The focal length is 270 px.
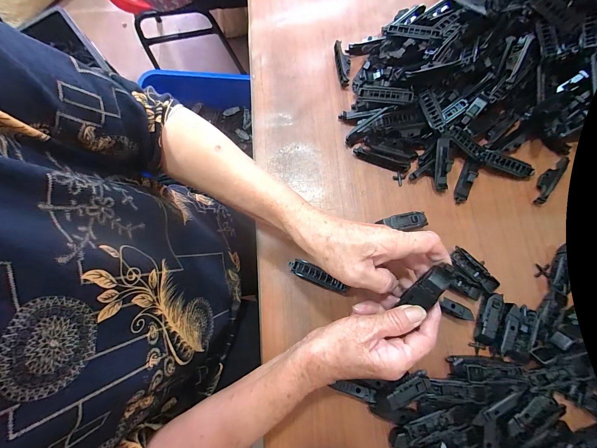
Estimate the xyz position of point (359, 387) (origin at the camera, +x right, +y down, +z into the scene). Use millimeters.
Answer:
(71, 190, 313)

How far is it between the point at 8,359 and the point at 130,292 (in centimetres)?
9.1

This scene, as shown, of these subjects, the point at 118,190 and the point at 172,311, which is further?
the point at 172,311

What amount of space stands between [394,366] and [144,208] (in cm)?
28.2

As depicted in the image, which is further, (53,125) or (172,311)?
(172,311)

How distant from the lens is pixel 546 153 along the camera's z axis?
15.73 inches

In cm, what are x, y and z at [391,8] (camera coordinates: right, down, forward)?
(16.0, -37.1, 46.6)

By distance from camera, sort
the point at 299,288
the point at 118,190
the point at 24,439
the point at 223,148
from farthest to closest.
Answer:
1. the point at 299,288
2. the point at 223,148
3. the point at 118,190
4. the point at 24,439

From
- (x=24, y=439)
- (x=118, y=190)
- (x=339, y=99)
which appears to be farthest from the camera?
(x=339, y=99)

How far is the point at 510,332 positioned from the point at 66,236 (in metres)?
0.458

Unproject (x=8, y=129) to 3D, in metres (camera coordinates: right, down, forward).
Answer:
(-0.198, -0.064, 0.184)

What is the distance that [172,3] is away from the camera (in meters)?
0.778

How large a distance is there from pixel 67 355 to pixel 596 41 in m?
0.677

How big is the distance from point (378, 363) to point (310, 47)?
471 mm

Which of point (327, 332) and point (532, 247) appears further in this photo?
point (532, 247)

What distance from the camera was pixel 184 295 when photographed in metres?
0.322

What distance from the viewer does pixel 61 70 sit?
0.207 meters

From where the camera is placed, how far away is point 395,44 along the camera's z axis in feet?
1.298

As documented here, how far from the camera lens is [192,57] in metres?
1.176

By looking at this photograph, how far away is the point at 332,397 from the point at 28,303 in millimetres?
313

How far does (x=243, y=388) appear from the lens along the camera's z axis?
0.880ft

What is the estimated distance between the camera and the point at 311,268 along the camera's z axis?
13.69 inches

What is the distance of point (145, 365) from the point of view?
25.6 cm
